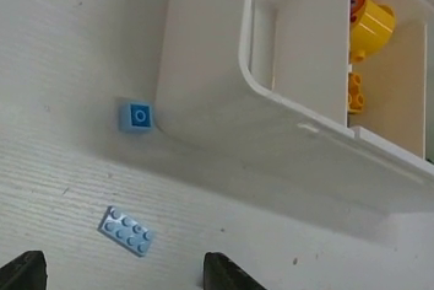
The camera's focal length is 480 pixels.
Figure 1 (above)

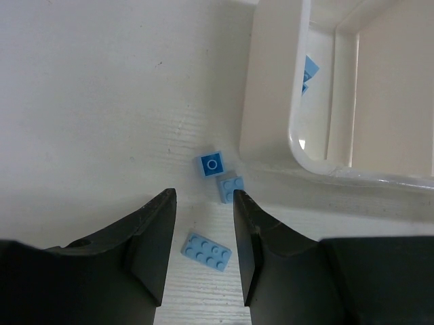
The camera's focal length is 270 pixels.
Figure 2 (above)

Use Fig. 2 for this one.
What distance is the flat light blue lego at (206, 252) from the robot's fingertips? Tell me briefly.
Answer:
About 5.3 cm straight-line.
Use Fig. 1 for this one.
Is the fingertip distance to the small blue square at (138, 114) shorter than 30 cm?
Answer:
Yes
